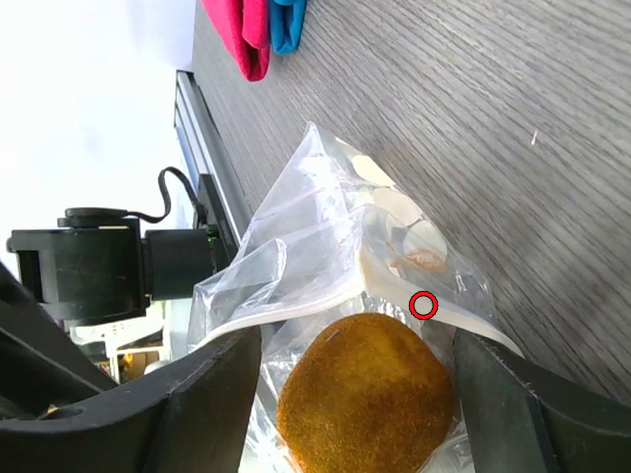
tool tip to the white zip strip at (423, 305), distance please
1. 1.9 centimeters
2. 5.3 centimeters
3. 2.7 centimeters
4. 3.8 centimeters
4
